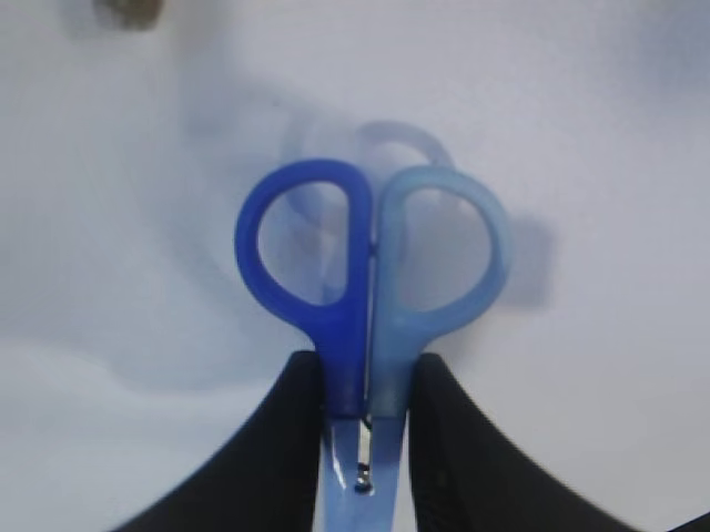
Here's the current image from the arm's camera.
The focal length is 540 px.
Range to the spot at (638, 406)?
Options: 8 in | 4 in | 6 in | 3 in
6 in
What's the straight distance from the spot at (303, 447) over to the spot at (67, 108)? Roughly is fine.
3 in
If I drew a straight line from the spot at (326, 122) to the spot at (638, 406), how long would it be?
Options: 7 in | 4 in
4 in
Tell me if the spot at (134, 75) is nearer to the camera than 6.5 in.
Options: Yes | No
Yes
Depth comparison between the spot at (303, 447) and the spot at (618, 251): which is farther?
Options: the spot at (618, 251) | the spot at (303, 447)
the spot at (618, 251)
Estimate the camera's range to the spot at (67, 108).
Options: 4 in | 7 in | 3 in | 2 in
4 in
